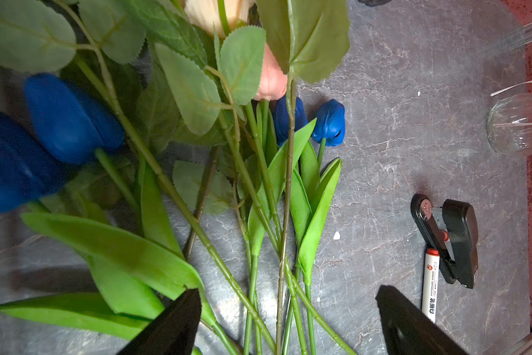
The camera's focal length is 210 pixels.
Q1. If the image were displayed upside down on a monitor, which of the stem at pixel 102,156 or the pale pink rose at pixel 274,80 would a viewer see further up the screen?
A1. the stem

Q2. In a mirrored copy of the camera image, which side of the blue tulip at pixel 76,126 would the pale pink rose at pixel 274,80 appear on: right or left?
A2. left

Q3. If someone pokes the right side of the stem at pixel 102,156 from the camera's perspective, does it slide closer or farther with respect to the pale pink rose at pixel 274,80?
A3. farther

